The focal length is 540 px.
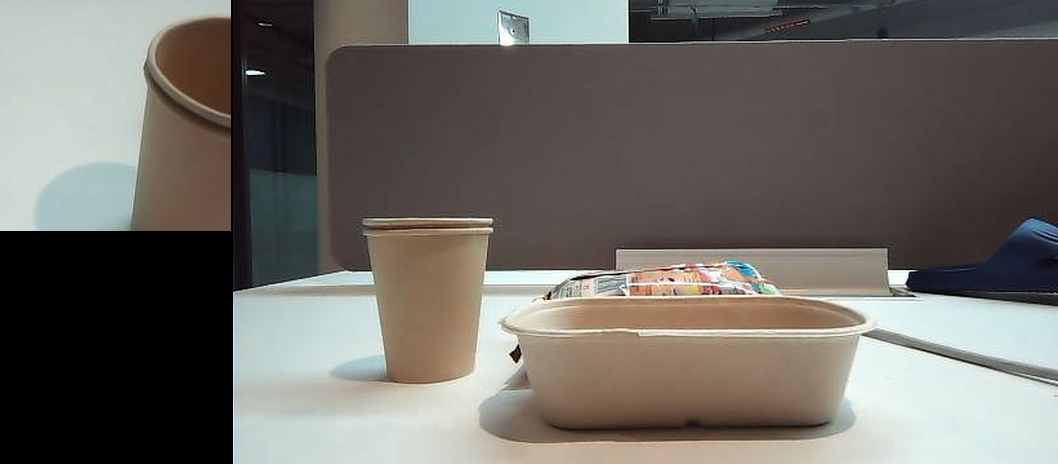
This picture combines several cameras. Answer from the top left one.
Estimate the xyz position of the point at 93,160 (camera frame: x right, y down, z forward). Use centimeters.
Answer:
(-1.2, 2.5, 30.5)

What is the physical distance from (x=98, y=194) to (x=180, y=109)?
0.107m

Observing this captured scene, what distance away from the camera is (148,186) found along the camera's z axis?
0.230 meters

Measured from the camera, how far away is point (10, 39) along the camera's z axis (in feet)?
1.307

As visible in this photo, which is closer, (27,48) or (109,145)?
(109,145)

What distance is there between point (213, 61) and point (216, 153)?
0.065m

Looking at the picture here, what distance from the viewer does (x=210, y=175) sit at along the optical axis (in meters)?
0.200

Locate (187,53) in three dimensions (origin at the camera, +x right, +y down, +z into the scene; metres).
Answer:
(0.030, -0.026, 0.237)

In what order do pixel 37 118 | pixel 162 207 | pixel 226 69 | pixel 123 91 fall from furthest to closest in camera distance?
pixel 123 91, pixel 37 118, pixel 226 69, pixel 162 207

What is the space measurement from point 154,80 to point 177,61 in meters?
0.038

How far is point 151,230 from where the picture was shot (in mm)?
241

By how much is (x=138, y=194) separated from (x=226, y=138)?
2.77 inches

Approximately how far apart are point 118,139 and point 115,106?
0.033 meters

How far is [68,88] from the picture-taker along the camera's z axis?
0.357 metres

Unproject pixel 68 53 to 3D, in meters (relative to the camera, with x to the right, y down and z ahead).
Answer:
(-0.034, -0.045, 0.394)

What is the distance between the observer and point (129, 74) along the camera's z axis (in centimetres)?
38.3

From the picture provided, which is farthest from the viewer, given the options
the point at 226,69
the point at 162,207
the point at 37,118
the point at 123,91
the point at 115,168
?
the point at 123,91

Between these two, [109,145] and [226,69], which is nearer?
[226,69]

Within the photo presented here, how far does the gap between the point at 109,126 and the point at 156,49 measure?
4.94 inches

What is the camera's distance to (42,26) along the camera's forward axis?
16.53 inches

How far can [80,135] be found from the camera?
32.1cm

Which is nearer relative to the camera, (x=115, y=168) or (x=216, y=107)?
(x=216, y=107)

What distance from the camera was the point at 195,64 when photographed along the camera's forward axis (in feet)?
0.795
